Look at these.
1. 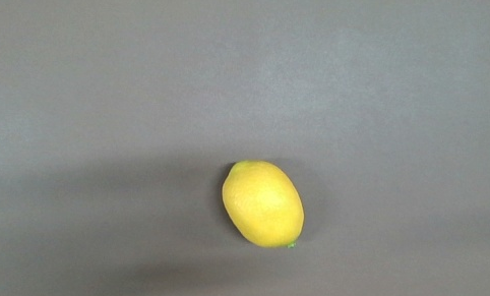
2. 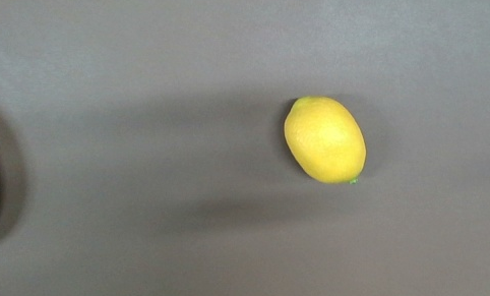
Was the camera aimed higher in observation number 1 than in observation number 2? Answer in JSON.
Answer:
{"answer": "yes"}
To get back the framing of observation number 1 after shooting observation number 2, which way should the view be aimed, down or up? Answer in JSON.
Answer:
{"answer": "up"}
